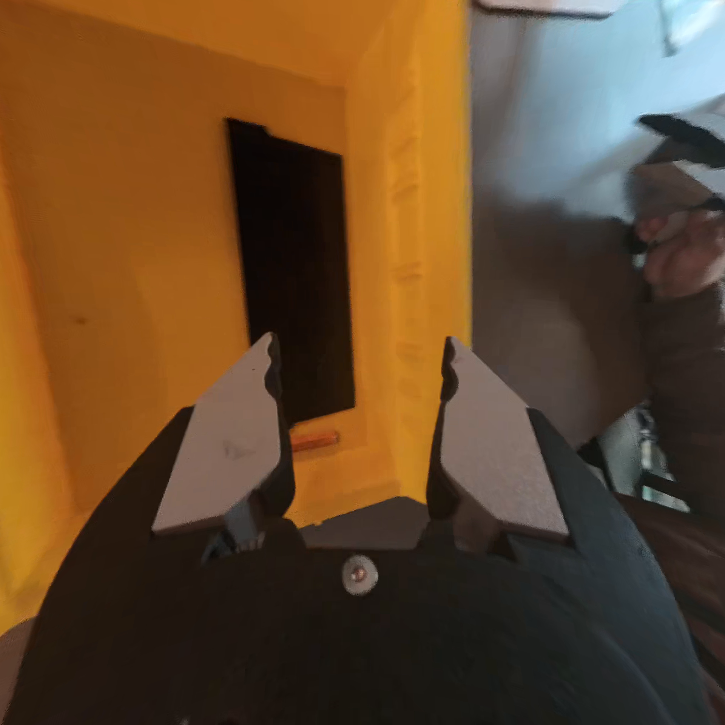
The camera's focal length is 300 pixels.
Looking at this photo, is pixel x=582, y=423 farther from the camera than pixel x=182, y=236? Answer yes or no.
yes

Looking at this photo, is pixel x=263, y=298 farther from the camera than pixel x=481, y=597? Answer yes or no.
yes

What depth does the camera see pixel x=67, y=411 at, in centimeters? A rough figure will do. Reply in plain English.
Pixel x=67, y=411 has a depth from the camera of 17 centimeters.

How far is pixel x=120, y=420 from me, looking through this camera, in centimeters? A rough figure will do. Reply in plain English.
Pixel x=120, y=420 is at a depth of 18 centimeters.

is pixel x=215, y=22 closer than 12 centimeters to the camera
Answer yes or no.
no

